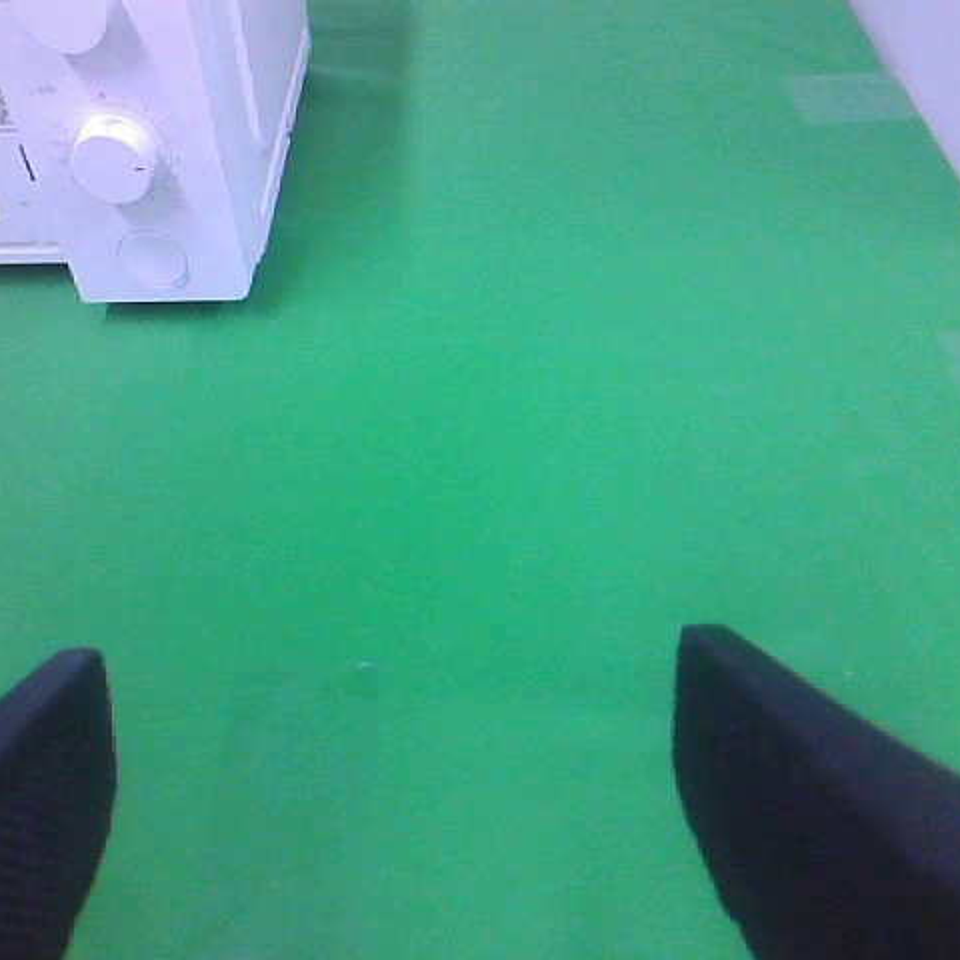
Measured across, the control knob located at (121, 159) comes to 3.6 centimeters.
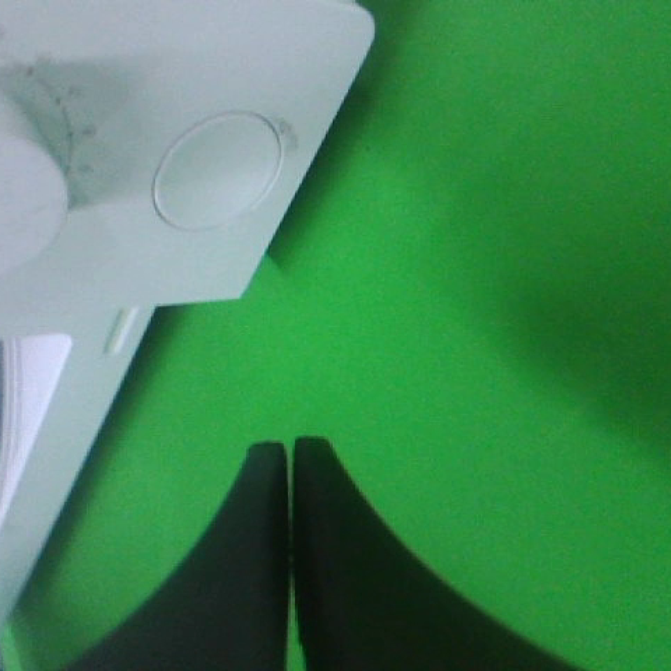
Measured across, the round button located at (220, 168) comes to 3.3 centimeters.
